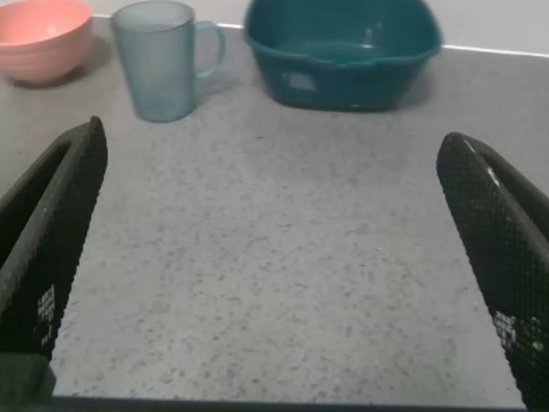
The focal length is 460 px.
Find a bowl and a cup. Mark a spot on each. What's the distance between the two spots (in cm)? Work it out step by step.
Bowl: pixel (342, 35), depth: about 60.8 cm
Cup: pixel (168, 41), depth: about 44.1 cm
Offset in the image plane: about 21.4 cm
Depth offset = 60.8 - 44.1 = 16.7 cm
Distance = sqrt(offset in the image plane^2 + depth offset^2) = sqrt(21.4^2 + 16.7^2) = 27.1 cm
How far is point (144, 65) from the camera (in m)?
0.453
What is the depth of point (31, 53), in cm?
51.3
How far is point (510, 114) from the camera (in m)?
0.501
